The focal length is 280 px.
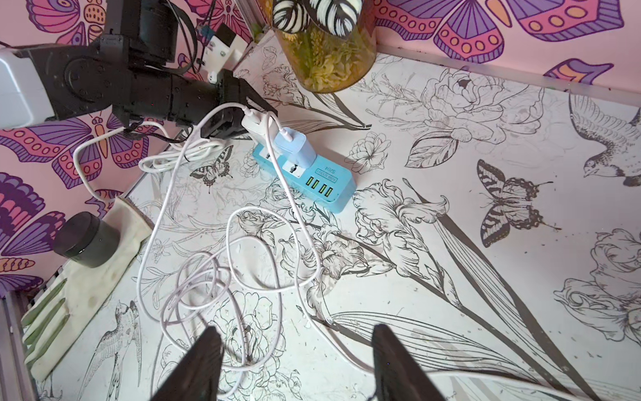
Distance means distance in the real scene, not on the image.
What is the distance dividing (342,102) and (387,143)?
107 millimetres

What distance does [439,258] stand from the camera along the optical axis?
1.024 ft

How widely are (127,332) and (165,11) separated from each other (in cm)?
39.8

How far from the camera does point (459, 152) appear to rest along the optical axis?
1.162 ft

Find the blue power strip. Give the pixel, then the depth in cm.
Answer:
(333,198), 34.0 cm

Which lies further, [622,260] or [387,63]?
[387,63]

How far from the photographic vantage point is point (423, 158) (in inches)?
14.31

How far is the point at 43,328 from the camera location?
0.41 meters

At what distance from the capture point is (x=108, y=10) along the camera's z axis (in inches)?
10.48

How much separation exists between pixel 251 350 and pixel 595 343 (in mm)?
318

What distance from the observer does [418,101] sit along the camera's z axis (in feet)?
1.32

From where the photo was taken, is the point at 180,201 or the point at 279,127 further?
the point at 180,201

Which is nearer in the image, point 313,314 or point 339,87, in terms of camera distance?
point 313,314

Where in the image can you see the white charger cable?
[260,213]

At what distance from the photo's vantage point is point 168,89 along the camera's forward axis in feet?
1.01

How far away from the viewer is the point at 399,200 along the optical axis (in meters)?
0.35

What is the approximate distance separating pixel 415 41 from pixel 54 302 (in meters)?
0.71

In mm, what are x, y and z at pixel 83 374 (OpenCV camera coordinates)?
(-336, 228, 370)

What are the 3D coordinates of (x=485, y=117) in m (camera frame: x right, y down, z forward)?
(0.205, -0.098, 0.364)
